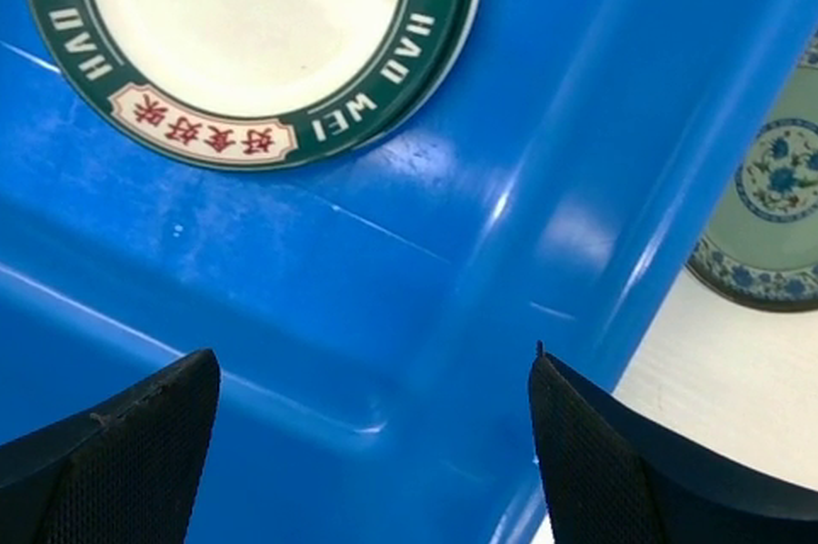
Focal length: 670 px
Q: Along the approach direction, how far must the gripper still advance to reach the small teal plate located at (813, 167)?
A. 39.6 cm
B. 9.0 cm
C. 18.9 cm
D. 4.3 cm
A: C
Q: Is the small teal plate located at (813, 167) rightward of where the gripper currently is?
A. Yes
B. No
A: A
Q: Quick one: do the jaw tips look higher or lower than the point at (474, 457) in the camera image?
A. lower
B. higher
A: B
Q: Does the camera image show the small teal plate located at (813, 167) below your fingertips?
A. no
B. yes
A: A
